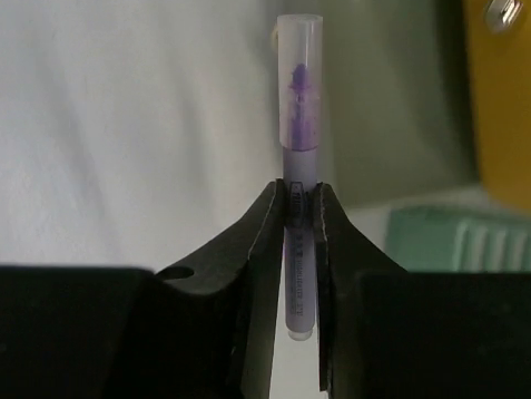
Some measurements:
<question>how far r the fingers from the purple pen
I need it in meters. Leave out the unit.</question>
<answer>0.053</answer>
